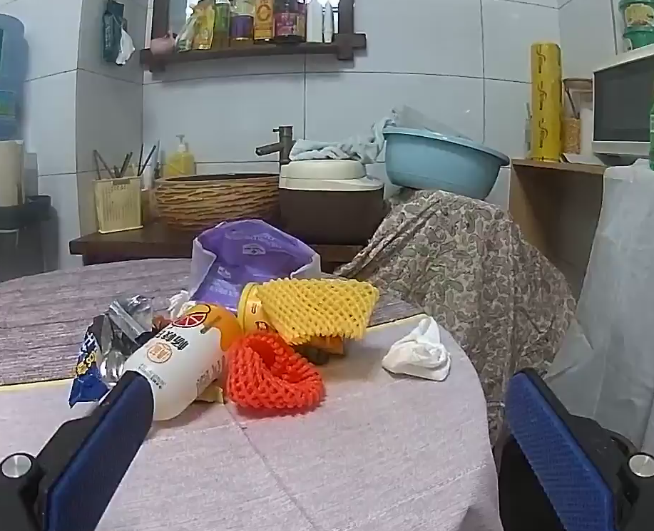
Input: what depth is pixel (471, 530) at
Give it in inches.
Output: ~9.3 inches
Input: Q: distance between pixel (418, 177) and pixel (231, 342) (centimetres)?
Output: ~79.6 centimetres
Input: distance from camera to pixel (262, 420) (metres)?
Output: ~0.337 metres
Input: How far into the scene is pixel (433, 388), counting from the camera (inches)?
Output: ~15.2 inches
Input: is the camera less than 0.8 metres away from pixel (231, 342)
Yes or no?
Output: yes
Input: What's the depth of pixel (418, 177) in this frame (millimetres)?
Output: ~1042 millimetres
